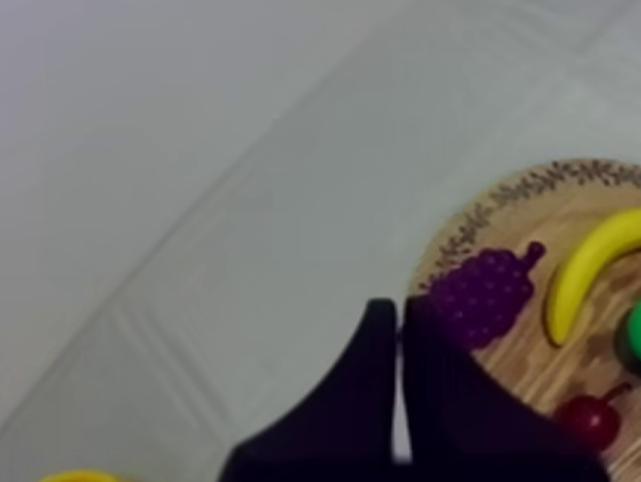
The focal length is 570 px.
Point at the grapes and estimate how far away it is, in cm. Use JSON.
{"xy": [482, 293], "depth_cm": 45.0}
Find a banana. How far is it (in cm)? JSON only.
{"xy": [588, 258], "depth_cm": 45.6}
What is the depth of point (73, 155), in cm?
46.2
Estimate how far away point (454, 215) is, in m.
0.536
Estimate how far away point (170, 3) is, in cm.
45.2
